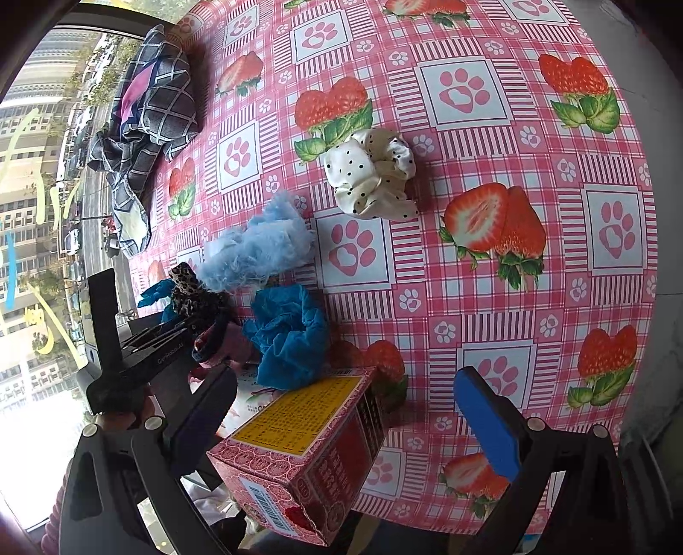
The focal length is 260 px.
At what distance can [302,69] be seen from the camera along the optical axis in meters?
0.20

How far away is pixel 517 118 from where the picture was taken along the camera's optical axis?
0.475 ft

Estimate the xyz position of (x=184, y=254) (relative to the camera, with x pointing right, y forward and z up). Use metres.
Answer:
(-0.233, 0.329, 0.055)

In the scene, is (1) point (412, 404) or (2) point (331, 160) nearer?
(2) point (331, 160)

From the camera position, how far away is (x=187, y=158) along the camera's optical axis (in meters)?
0.30

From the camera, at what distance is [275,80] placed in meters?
0.22

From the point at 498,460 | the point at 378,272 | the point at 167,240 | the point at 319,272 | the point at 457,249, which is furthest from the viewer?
the point at 167,240

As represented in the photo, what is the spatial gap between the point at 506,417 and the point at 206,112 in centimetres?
43.4

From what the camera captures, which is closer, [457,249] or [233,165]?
[457,249]

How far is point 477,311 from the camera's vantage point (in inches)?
7.65

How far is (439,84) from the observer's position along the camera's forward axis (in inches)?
6.43

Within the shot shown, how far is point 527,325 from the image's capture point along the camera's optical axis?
17.9 cm

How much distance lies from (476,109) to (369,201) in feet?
0.42

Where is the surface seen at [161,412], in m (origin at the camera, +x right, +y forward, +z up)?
(-0.253, 0.271, -0.166)

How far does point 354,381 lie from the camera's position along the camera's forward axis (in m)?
0.22

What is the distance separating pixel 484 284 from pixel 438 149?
11.5 cm

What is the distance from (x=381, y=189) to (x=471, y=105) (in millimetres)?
118

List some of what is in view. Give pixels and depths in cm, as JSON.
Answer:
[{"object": "strawberry tablecloth", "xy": [532, 299], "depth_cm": 17.3}]
